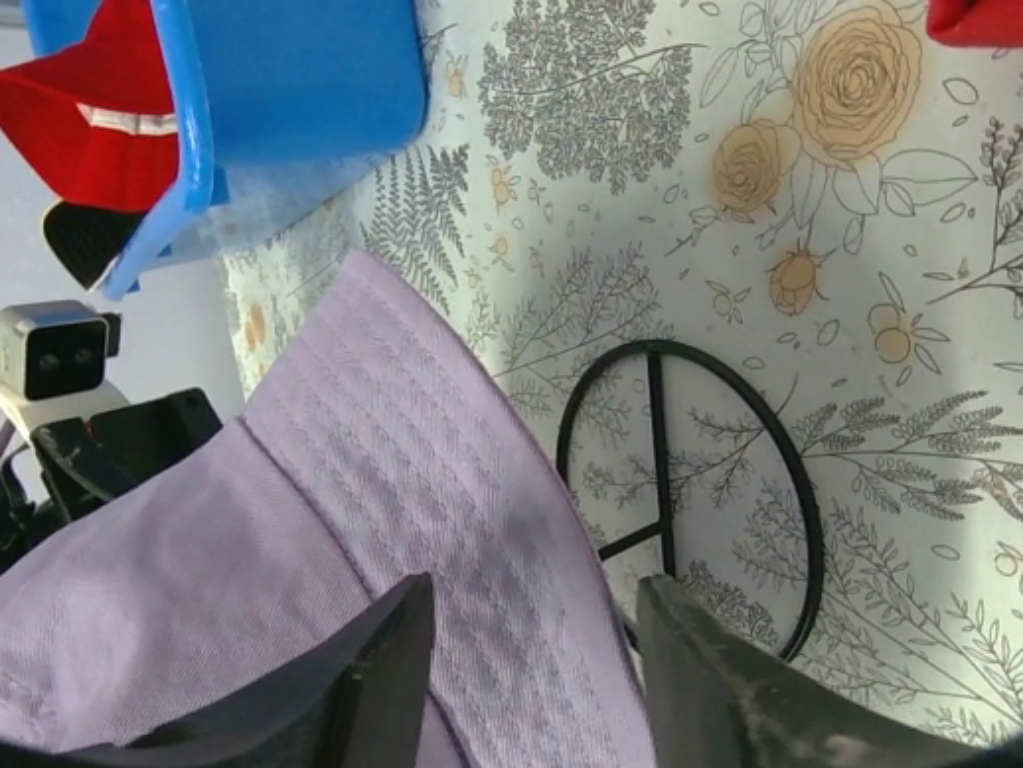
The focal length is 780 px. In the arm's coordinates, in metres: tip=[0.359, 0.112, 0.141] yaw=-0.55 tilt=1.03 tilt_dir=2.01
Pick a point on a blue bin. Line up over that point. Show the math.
Blue bin: pixel (299, 93)
Where the gripper would land: (578, 564)
Offset right in the image ≈ -0.255 m
Offset up in the image ≈ 0.105 m
Image right, in the arm's axes = (cos(yaw), sin(yaw)) = (cos(-0.55), sin(-0.55)) = (0.853, -0.523)
Image up, in the arm's axes = (-sin(yaw), cos(yaw)) = (0.523, 0.853)
Move = offset right × image right + offset up × image up = -0.255 × (0.853, -0.523) + 0.105 × (0.523, 0.853) = (-0.163, 0.223) m
Target = tip + move = (0.359, 0.112) + (-0.163, 0.223) = (0.196, 0.335) m
Length of the move = √((-0.163)² + 0.223²) = 0.276 m
Lined up before the move (within 0.02 m)? 0.276 ≥ 0.02, so no
